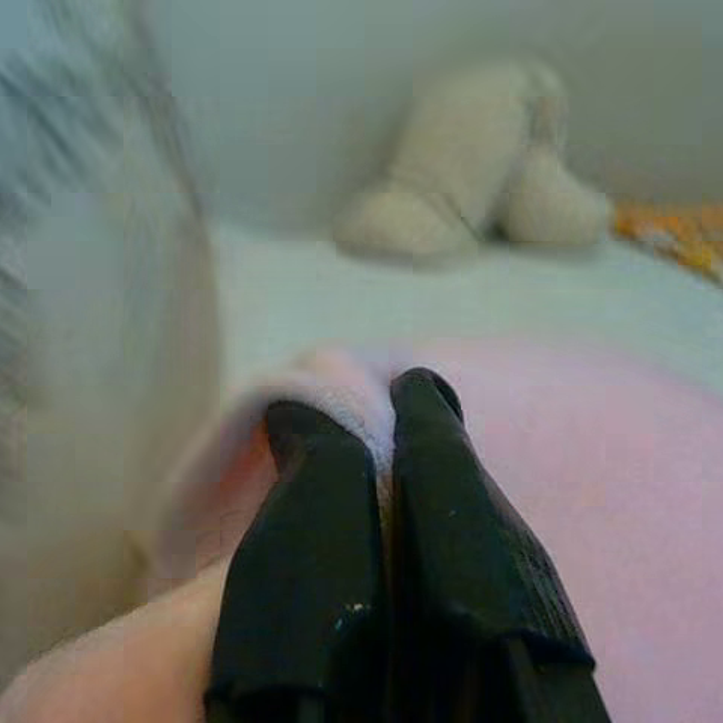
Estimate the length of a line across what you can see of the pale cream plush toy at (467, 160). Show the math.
Real size ≈ 27.6 cm
Endpoints: (460, 73), (475, 244)
Size in pixels = sqrt((475 - 460)^2 + (244 - 73)^2) = 172 px
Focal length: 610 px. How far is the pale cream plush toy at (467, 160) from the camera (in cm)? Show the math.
Distance = focal length * real size / size in pixels = 610 * 27.6 / 172 = 97.9 cm
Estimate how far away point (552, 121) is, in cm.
94.6
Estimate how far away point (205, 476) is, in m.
0.119
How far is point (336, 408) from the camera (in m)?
0.084
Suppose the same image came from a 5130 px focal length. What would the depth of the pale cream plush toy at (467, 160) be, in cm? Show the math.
Distance = focal length * real size / size in pixels = 5130 * 27.6 / 172 = 823.2 cm
